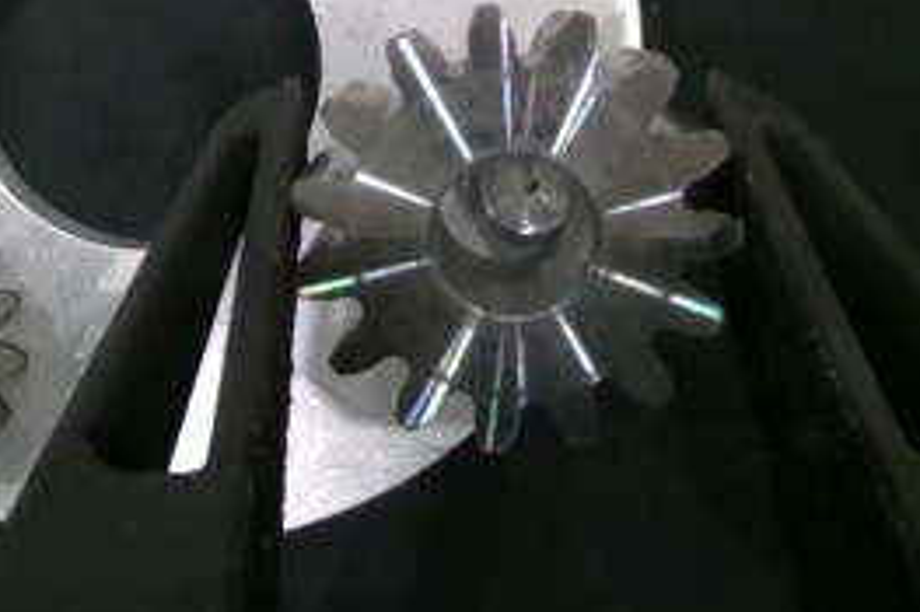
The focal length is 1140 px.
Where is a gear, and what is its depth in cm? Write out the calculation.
Pixel: (515, 236)
Edge pixels: (501, 14), (532, 401)
Apparent size = √((532 - 501)² + (401 - 14)²) = 388 px
True size ≈ 3.6 cm
Distance = focal length · true size / apparent size = 1140 · 3.6 / 388 = 10.6 cm
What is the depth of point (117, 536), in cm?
7.2
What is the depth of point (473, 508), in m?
0.169
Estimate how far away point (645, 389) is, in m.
0.105
